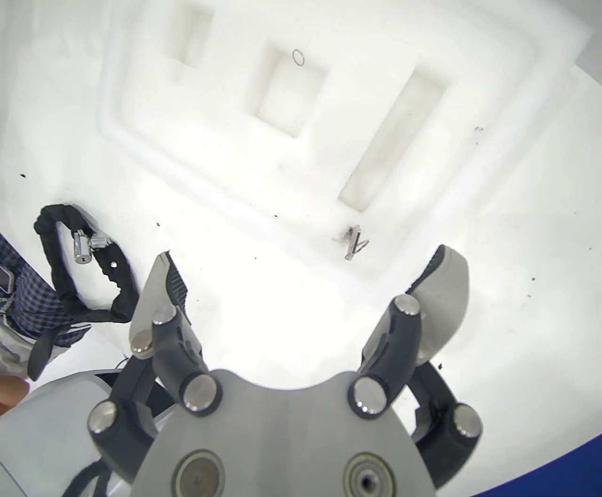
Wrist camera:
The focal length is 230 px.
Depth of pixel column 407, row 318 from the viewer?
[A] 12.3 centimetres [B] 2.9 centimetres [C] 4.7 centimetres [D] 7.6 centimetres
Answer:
[D] 7.6 centimetres
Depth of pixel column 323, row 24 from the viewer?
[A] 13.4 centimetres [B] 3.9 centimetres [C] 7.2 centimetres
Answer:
[A] 13.4 centimetres
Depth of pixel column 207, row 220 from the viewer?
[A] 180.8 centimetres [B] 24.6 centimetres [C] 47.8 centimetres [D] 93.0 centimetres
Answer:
[B] 24.6 centimetres
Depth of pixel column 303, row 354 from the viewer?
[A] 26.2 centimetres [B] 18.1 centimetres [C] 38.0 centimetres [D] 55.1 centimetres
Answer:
[A] 26.2 centimetres
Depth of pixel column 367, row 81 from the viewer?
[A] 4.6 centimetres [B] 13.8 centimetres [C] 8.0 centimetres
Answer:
[B] 13.8 centimetres
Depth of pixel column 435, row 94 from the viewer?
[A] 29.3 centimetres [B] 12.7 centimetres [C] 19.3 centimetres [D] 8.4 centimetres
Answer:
[B] 12.7 centimetres
